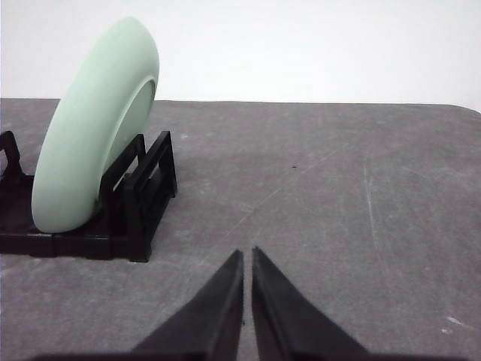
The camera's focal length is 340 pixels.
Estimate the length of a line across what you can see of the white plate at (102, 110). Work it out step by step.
Real size: about 17.1 cm
Edges: (36, 225), (149, 35)
Size in pixels = sqrt((149 - 36)^2 + (225 - 35)^2) = 221 px
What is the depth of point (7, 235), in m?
0.301
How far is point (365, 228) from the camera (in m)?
0.347
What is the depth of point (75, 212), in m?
0.260
